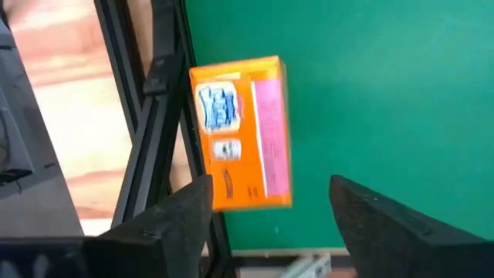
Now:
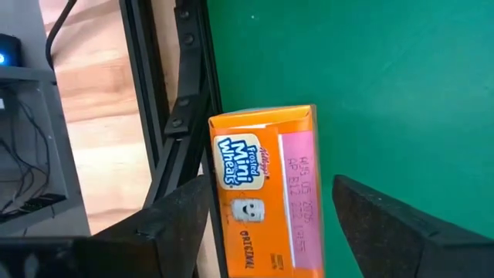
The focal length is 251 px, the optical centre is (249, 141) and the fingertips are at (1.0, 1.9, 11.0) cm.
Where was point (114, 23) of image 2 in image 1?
out of view
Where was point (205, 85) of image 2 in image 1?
[180, 44]
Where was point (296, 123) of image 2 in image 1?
[266, 72]
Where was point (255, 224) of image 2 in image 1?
[233, 161]
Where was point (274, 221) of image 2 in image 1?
[249, 157]
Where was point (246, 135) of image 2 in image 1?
[223, 84]
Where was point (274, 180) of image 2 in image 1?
[248, 122]
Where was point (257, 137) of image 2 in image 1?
[233, 85]
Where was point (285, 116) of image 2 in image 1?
[256, 66]
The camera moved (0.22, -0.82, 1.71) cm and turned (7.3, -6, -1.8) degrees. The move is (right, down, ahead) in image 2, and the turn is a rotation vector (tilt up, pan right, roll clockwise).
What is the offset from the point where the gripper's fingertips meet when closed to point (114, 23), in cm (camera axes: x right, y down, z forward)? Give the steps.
Same point in image 1: out of view, so can't triangulate
Depth ≈ 22.0 cm
Right of the camera ≈ -11.9 cm
Down from the camera ≈ -10.5 cm
Offset = (right, down, depth) − fingertips = (-11.9, -10.5, 22.0) − (1.0, 1.9, 11.0) = (-12.9, -12.4, 11.0) cm
Between the fingers? no
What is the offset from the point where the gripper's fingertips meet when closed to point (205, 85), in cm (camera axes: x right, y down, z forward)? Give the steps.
Same point in image 1: (180, 44)
Lens distortion: small
With the camera's turn undone = (180, 44) rotated by (-7.3, 6, 1.8) degrees = (212, 79)
Shift in x = 212 − 205 = 7 px, too small to triangulate
Depth ≈ 18.5 cm
Right of the camera = (x − centre x) × depth ÷ focal length = (205 − 249) × 18.5 ÷ 251 = -3.2 cm
Down from the camera = (y − centre y) × depth ÷ focal length = (85 − 141) × 18.5 ÷ 251 = -4.1 cm
Offset = (right, down, depth) − fingertips = (-3.2, -4.1, 18.5) − (1.0, 1.9, 11.0) = (-4.2, -6.0, 7.5) cm
Between the fingers? no
